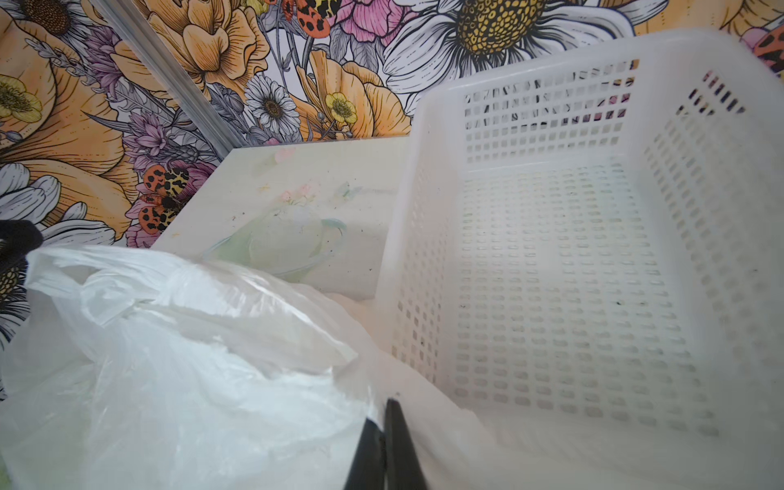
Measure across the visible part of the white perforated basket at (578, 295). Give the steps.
Real span: about 34.3 cm
Edge pixels: (579, 49), (579, 460)
Apparent span = 460 - 49 = 411 px
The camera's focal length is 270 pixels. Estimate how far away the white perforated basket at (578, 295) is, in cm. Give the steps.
Distance = focal length * real span / apparent span = 270 * 34.3 / 411 = 22.5 cm
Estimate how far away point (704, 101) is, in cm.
23.1
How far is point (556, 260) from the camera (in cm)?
27.3
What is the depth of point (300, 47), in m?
0.45
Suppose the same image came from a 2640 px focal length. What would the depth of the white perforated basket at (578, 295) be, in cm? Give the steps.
Distance = focal length * real span / apparent span = 2640 * 34.3 / 411 = 220.3 cm
